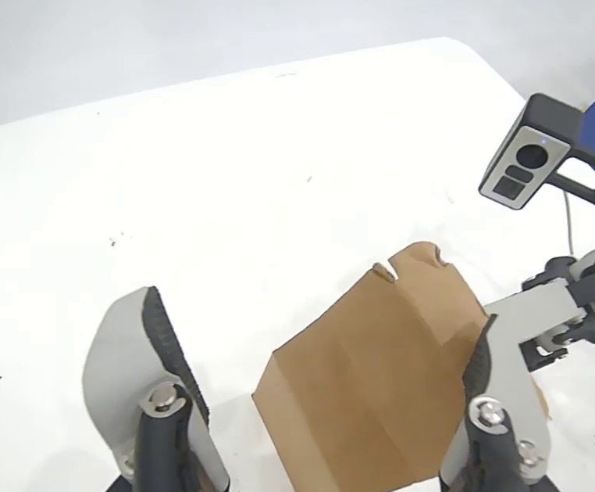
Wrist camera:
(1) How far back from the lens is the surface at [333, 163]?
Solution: 386 mm.
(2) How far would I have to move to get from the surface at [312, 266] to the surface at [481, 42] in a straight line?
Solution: 2745 mm.
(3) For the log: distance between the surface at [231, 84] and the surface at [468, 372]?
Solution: 380 mm.
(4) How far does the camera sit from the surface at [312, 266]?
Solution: 311 mm.
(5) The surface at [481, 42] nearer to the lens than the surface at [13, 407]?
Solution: No.
